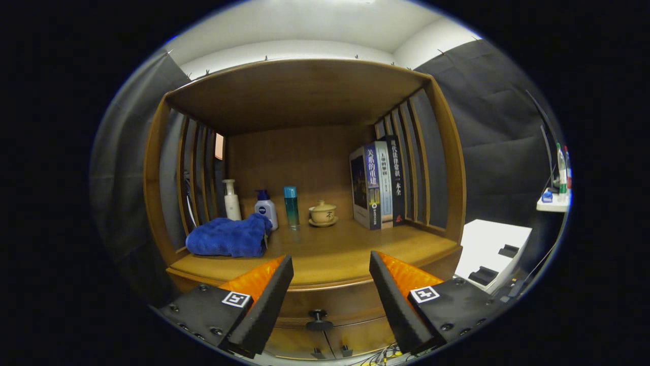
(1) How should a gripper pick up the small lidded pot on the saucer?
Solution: Gently, keeping it upright and level.
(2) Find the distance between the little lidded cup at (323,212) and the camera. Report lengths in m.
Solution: About 0.475 metres from the camera.
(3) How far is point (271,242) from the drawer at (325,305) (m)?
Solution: 0.233 metres
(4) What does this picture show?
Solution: A fisheye view shows a two-jawed gripper facing an open wooden shelf that holds a blue towel, some bottles, a small lidded pot and a few upright books.
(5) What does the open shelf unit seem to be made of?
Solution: It seems to be made of wood.
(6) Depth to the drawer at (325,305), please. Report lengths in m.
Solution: 0.189 metres.
